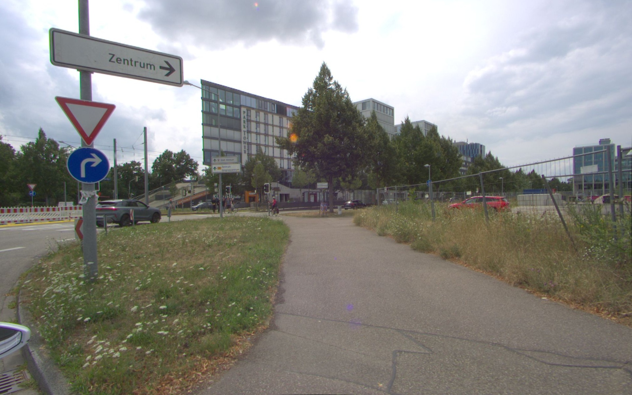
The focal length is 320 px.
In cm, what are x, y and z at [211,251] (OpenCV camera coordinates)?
(-275, 121, 847)

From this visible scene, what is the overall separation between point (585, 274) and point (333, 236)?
29.2 ft

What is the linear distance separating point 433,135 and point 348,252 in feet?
173

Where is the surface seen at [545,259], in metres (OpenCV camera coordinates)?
(3.83, 0.89, 5.39)

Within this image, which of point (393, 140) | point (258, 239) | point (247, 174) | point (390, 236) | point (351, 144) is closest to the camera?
point (258, 239)

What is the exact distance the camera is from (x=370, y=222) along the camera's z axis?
48.4 feet

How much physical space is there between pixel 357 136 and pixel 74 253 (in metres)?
24.7

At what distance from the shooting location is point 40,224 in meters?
19.3

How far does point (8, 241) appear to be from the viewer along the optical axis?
38.5 feet

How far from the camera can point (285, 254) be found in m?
8.64

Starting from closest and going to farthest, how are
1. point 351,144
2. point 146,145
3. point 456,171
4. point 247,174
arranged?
point 351,144 → point 146,145 → point 456,171 → point 247,174

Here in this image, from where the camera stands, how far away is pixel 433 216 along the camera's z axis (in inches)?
461

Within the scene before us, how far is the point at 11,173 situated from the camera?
46.4m

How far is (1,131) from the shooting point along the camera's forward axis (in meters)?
50.7

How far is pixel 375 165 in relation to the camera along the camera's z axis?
40.0 meters

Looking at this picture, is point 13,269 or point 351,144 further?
point 351,144

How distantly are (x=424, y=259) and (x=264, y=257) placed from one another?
3740 mm

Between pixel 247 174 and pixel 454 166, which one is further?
pixel 247 174

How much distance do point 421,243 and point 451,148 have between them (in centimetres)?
5042

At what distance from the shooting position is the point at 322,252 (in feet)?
29.3

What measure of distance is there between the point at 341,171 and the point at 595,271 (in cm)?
2705

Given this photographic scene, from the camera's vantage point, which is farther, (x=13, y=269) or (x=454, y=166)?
(x=454, y=166)

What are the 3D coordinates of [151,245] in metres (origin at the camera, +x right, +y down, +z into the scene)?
(-5.01, 1.22, 9.84)
